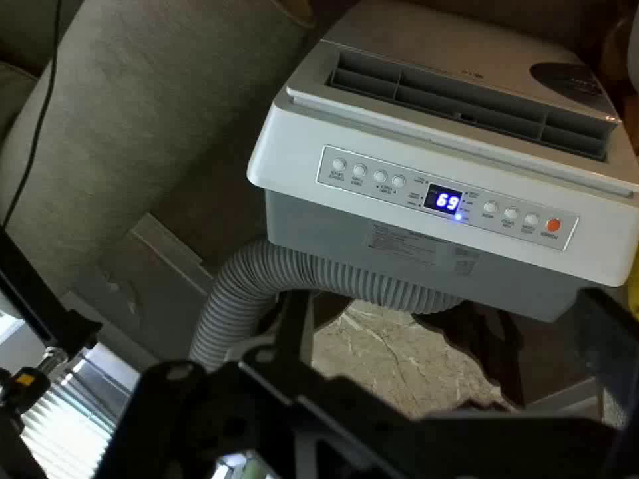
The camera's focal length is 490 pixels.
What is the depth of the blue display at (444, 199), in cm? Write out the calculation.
Real size ~ 4.0 cm
Edge pixels: (427, 194), (459, 204)
Apparent size = sqrt((459 - 427)**2 + (204 - 194)**2) = 34 px
Depth = focal length * real size / apparent size = 490 * 4.0 / 34 = 57.6 cm
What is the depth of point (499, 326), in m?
1.45
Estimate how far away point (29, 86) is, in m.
0.99
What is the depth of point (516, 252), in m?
0.60
